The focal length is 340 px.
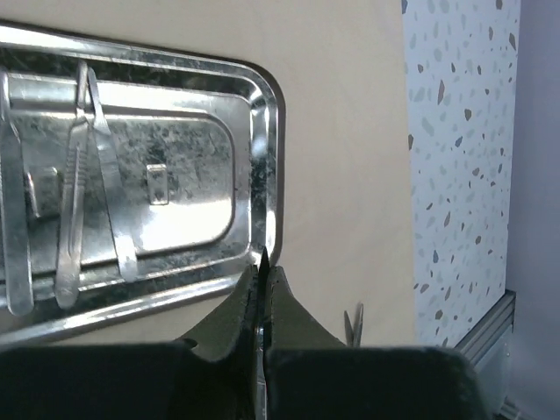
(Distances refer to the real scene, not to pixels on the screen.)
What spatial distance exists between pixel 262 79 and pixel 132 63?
0.088 meters

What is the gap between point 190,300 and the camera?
248 millimetres

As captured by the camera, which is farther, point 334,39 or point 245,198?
point 334,39

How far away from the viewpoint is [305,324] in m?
0.083

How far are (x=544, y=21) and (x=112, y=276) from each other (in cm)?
63.8

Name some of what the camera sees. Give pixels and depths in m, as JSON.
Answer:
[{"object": "tray", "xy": [272, 131], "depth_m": 0.262}]

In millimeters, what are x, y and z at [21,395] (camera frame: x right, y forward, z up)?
(-23, 31, -17)

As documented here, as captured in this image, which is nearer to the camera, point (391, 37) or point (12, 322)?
point (12, 322)

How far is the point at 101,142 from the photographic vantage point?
197mm

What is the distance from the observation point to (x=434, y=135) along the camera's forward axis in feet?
1.334

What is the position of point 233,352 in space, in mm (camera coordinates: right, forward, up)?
(-8, 63, -26)

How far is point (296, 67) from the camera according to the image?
0.880 ft

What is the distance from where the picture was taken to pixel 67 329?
0.201 m

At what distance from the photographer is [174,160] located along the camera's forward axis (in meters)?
0.224

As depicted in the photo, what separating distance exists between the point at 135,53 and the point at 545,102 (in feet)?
1.922

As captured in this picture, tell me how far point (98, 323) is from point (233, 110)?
165 millimetres

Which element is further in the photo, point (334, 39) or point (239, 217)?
point (334, 39)

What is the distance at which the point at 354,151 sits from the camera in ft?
1.059
